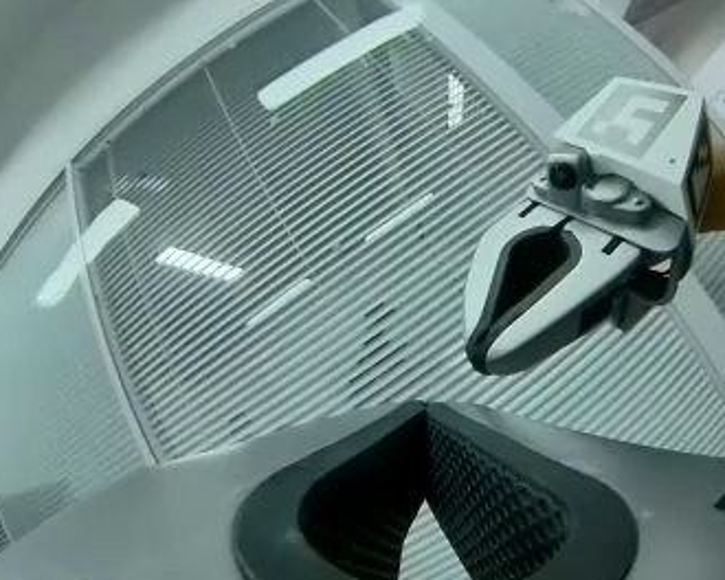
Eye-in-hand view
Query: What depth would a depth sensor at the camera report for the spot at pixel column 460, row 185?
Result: 72.0 centimetres
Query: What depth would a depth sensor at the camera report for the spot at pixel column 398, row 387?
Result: 70.4 centimetres
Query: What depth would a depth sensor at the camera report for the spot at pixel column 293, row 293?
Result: 78.6 centimetres
